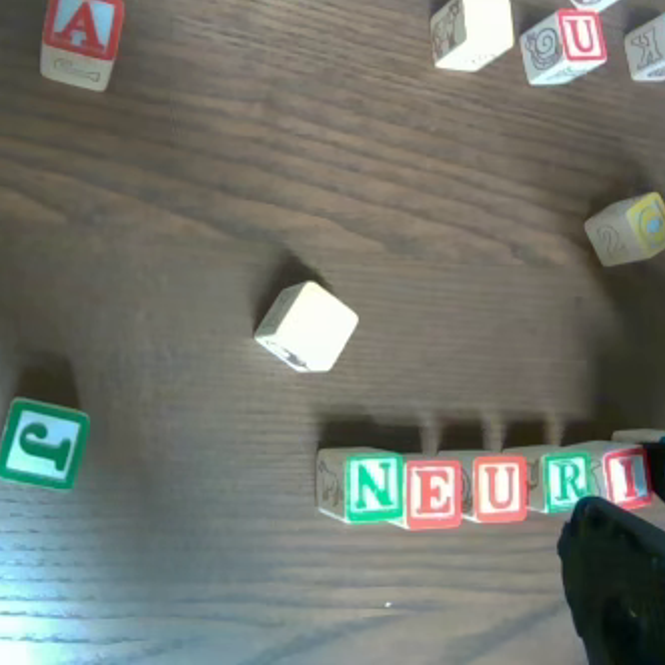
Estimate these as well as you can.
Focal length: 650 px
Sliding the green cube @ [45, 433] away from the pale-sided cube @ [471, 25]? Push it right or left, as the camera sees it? left
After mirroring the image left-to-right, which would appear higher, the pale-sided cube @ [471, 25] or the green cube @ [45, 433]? the pale-sided cube
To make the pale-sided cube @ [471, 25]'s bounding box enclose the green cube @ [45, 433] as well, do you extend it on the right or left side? left
